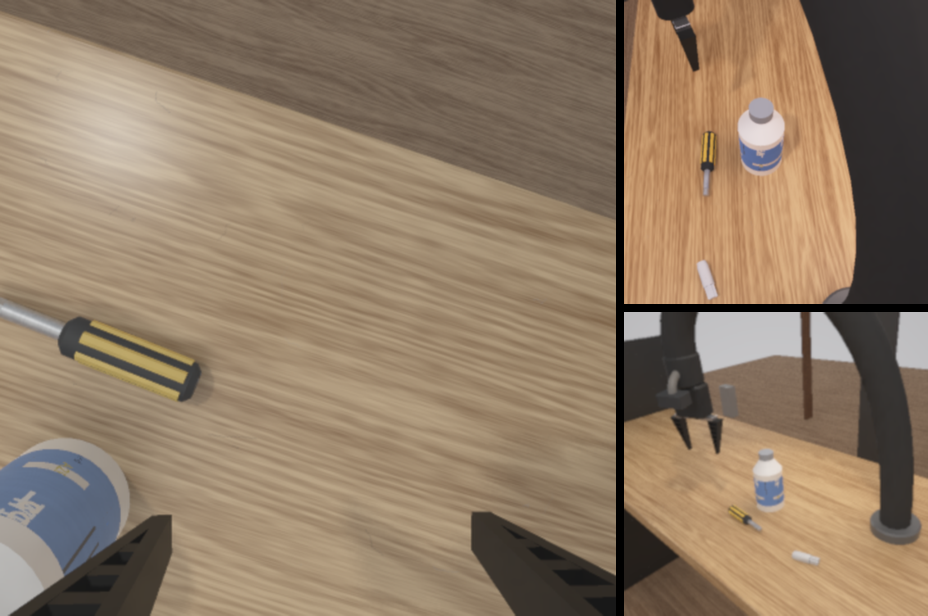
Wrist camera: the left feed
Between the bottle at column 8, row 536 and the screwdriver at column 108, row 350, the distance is 3.2 inches.
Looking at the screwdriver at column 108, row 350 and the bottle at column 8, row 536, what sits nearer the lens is the bottle.
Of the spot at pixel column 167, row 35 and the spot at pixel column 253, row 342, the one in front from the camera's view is the spot at pixel column 253, row 342.
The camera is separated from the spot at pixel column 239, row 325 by 9.7 inches.
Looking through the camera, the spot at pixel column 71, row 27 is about 36.5 inches away.
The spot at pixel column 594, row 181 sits 39.3 inches from the camera.
